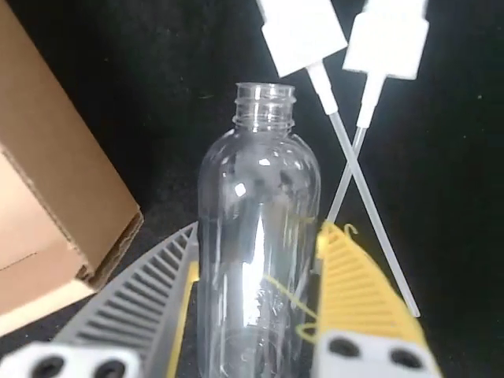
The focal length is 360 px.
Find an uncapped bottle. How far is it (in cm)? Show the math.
Position in the image: (260, 174)
Opposite edges: (197, 230), (316, 230)
Size in pixels = 316 - 197 = 119 px
True size ~ 4.1 cm
Depth = focal length * true size / size in pixels = 360 * 4.1 / 119 = 12.4 cm
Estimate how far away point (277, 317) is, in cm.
12.2
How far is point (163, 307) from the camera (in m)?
0.09
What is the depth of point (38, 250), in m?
0.16
